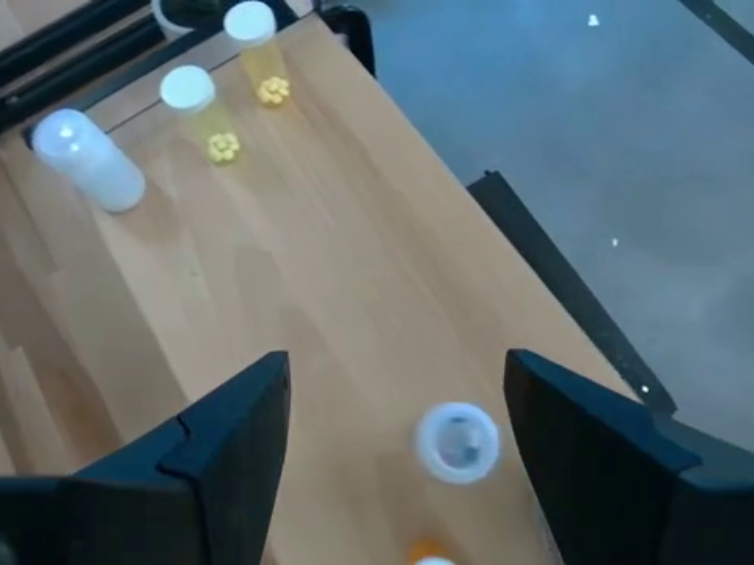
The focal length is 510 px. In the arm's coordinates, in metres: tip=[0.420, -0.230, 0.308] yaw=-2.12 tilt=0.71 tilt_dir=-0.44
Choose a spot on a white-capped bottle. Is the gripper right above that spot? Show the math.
White-capped bottle: at (457, 438)
Spot straight below the gripper: (408, 427)
Gap right in the picture ≈ 0.020 m
Gap up in the picture ≈ -0.009 m
Picture right, in the arm's axes = (cos(yaw), sin(yaw)) = (cos(-2.12), sin(-2.12)) = (-0.522, -0.853)
Picture up, in the arm's axes = (-sin(yaw), cos(yaw)) = (0.853, -0.522)
Move = gap right × picture right + gap up × picture up = 0.020 × (-0.522, -0.853) + (-0.009) × (0.853, -0.522) = (-0.018, -0.012) m
Target = tip + move = (0.420, -0.230) + (-0.018, -0.012) = (0.402, -0.242) m
Distance to move = √((-0.018)² + (-0.012)²) = 0.022 m
Lined up (within 0.02 m)? 0.022 ≥ 0.02, so no
